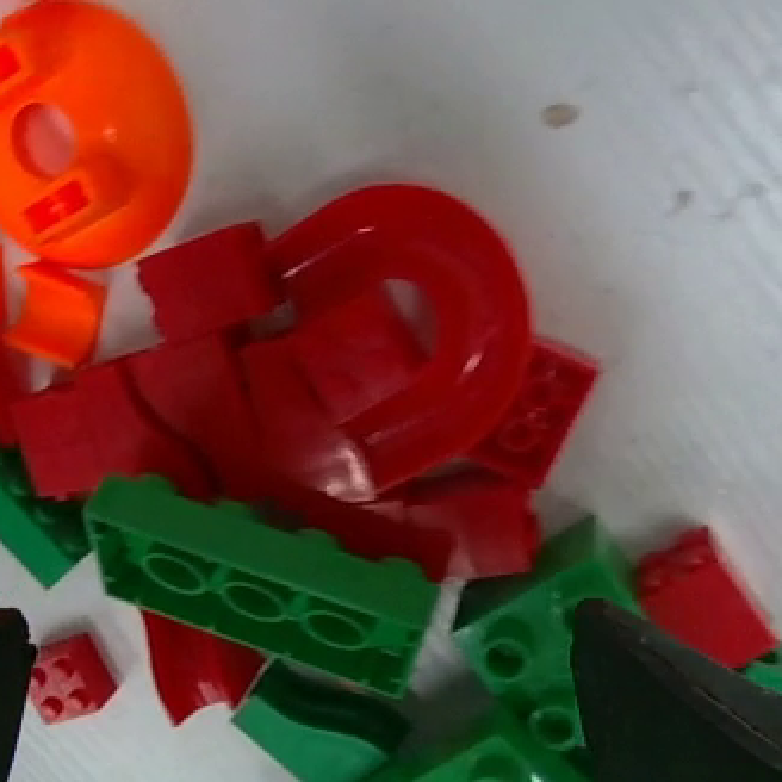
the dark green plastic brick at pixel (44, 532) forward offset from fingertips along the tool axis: 3.8 centimetres
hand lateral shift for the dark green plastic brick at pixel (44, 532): 5.3 centimetres left
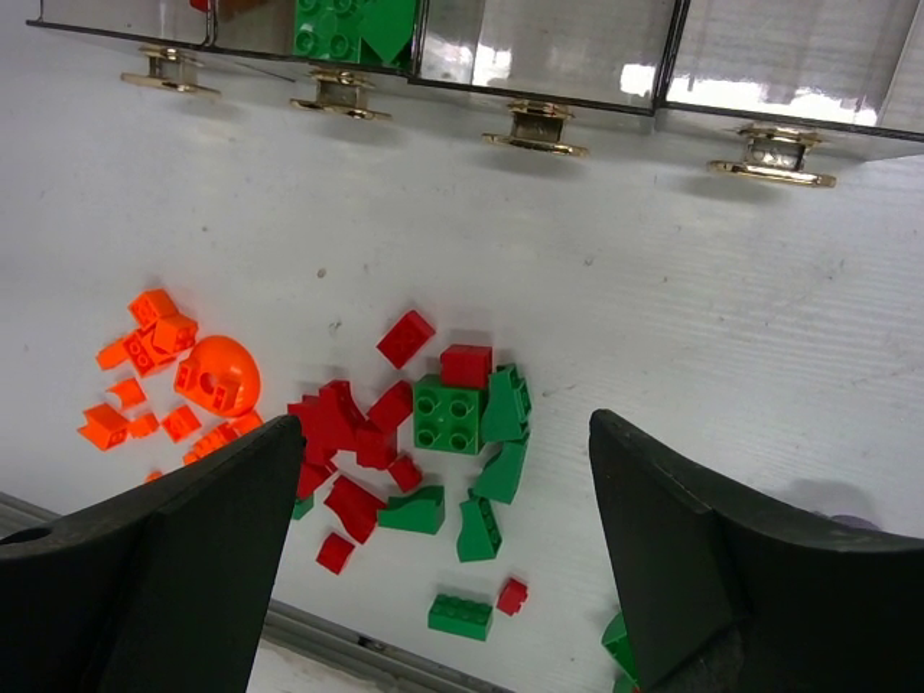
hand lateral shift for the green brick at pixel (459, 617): 0.3 centimetres right
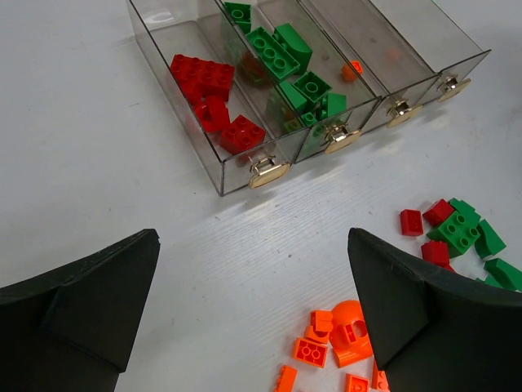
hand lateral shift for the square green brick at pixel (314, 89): 6.1 centimetres right
